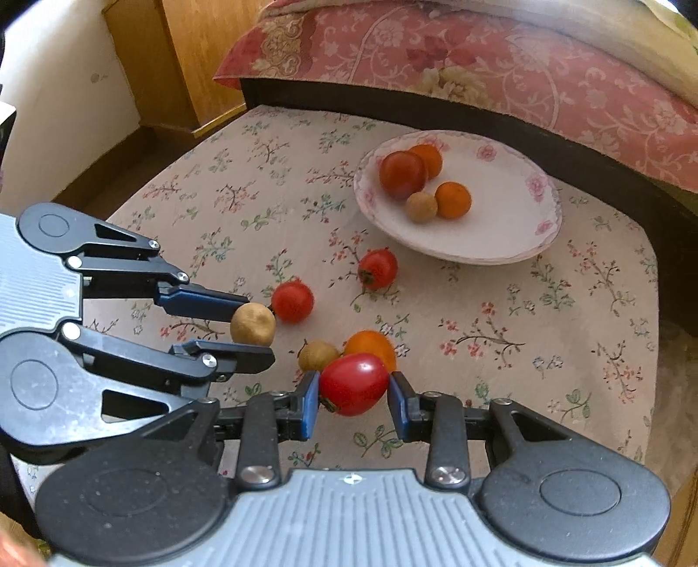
The scene depth at point [453, 297] is 228 mm.
The 3D distance between point [340, 148] and point [454, 228] comes to 179 mm.
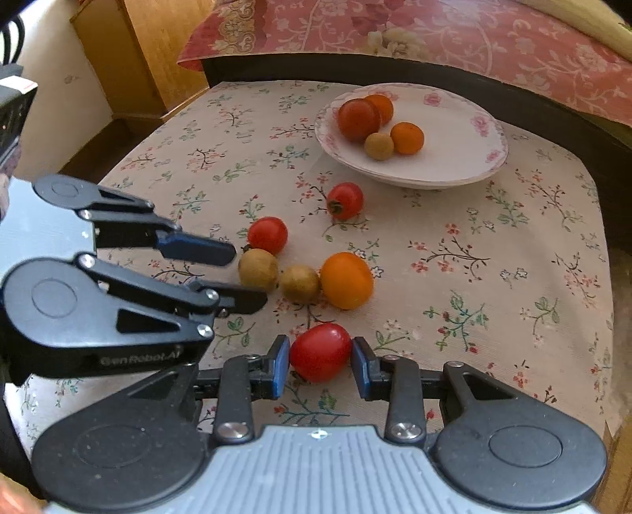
The scene depth at point [537, 389] is 136 mm.
The 3D distance between point [537, 389] and point [247, 50] comes to 533 mm.
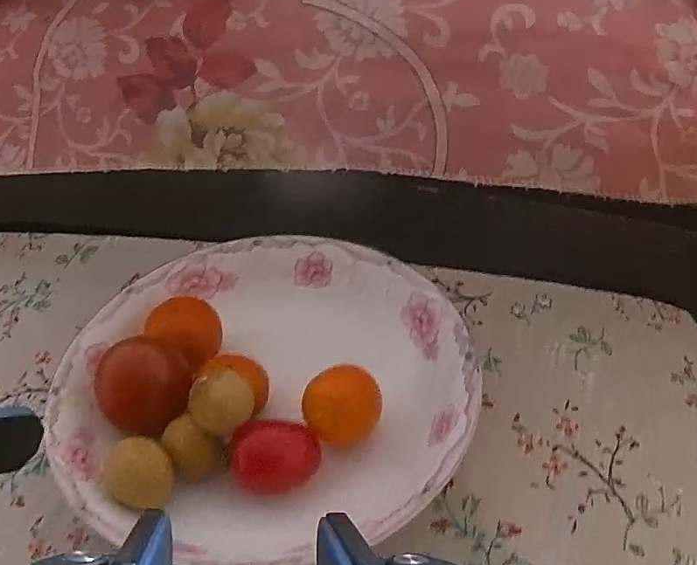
The scene depth at point [681, 516] is 233 mm.
The 3D distance between point [308, 292] and point [159, 313] comes to 75 mm.
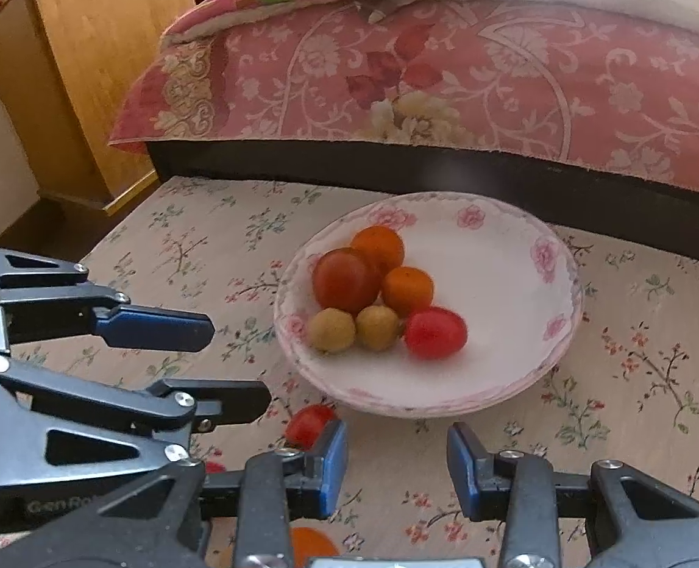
The scene depth at point [247, 526] is 64 mm.
The 3D distance between point [247, 526] and point [317, 470] comes to 38 mm.
